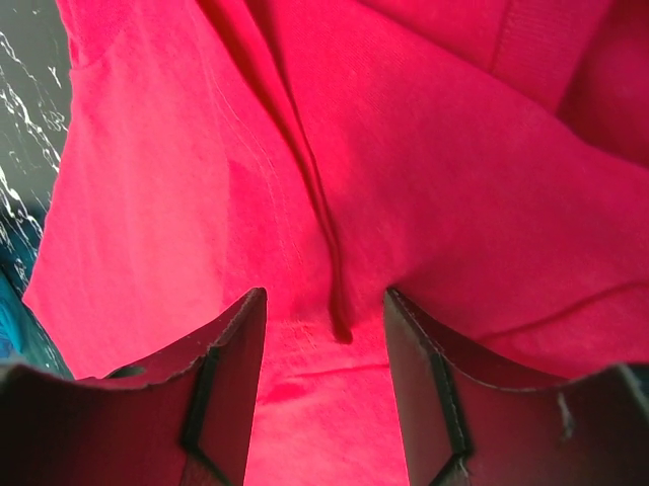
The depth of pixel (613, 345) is 10.4 centimeters.
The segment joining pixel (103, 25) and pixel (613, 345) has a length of 24.6 centimeters.
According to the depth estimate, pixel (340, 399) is 18.7 centimeters from the camera.
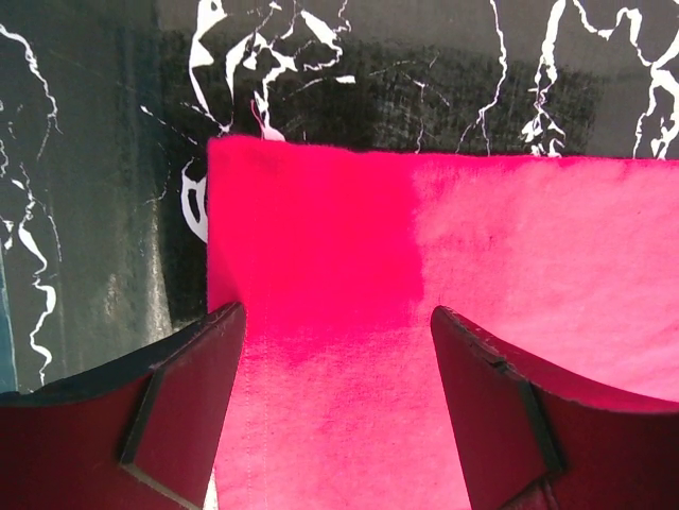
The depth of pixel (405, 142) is 14.4 centimeters.
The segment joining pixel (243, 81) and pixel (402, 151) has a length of 5.7 centimeters.
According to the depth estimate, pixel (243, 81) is 12.8 centimeters from the camera.
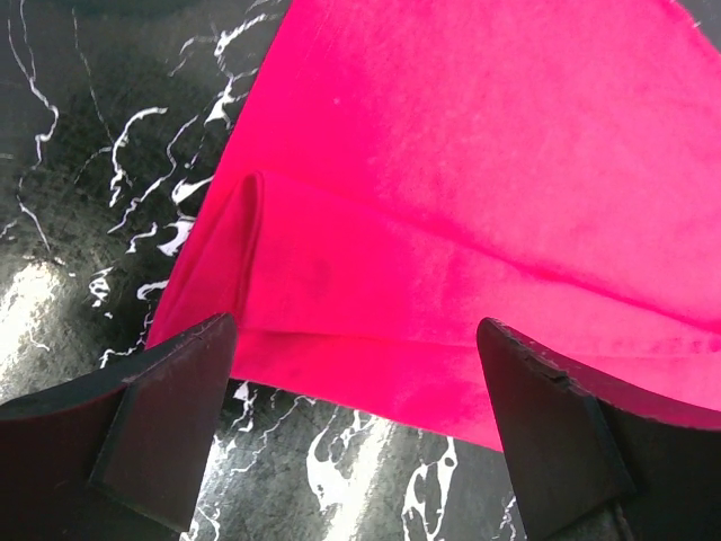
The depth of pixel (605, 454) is 7.3 centimeters.
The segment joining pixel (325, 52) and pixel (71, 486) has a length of 17.6 centimeters.
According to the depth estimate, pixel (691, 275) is 30.5 centimeters from the camera.
